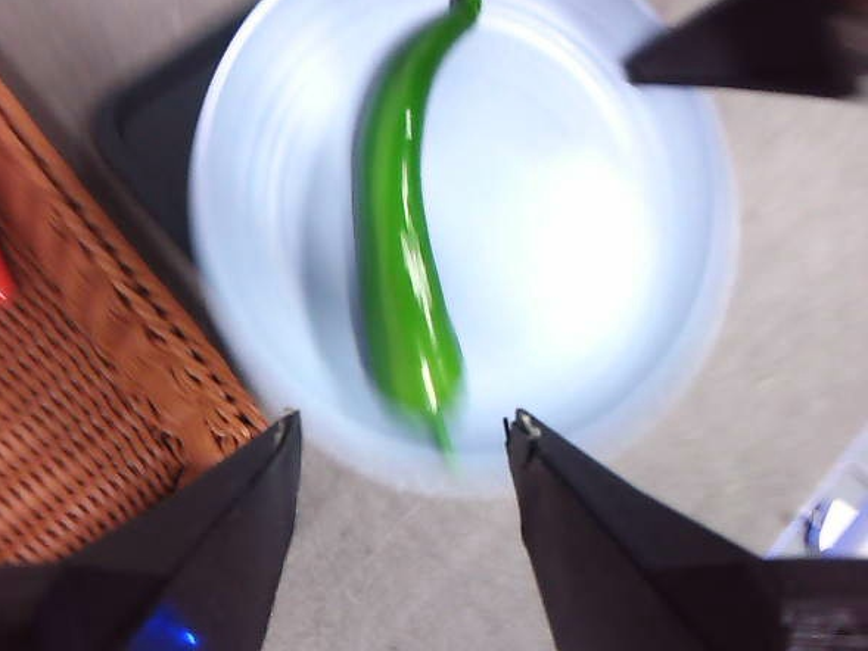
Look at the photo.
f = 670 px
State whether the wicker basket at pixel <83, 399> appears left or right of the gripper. left
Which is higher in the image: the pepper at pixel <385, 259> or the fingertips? the pepper at pixel <385, 259>
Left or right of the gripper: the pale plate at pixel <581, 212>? right
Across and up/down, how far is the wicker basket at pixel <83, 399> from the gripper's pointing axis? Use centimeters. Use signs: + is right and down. [-13.9, 7.0]
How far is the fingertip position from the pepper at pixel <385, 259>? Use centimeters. 14.4
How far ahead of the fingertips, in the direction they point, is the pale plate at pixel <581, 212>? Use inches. 8.3
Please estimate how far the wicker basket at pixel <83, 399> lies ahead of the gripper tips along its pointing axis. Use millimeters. 140
